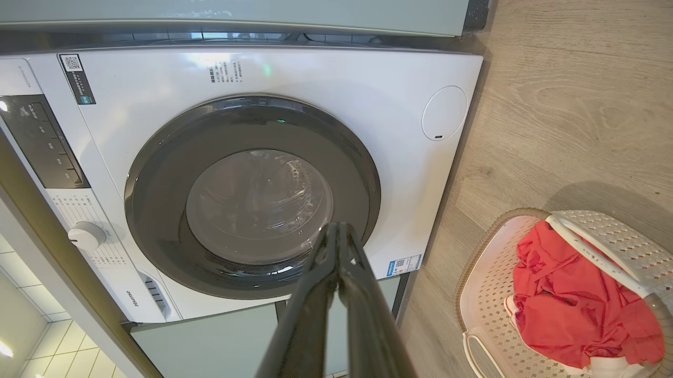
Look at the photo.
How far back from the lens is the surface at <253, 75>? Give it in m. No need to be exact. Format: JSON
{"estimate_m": 0.43}
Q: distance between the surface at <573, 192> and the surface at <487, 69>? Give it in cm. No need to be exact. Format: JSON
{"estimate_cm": 30}
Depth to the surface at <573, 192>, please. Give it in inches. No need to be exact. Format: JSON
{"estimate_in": 16}
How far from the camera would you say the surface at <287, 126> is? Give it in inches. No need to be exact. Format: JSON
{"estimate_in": 18}
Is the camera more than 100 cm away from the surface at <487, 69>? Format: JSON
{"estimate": false}
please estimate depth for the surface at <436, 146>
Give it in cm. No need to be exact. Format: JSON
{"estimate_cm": 60}
